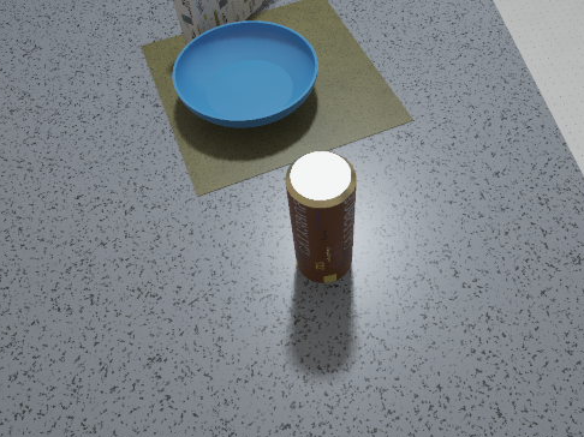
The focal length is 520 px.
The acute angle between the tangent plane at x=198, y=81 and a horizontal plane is 34 deg.
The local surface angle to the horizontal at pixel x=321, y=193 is 1 deg.
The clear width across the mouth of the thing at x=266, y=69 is 156 millimeters.
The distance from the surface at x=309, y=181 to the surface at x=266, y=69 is 296 millimeters.
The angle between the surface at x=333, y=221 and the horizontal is 90 deg.
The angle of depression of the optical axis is 57 deg.
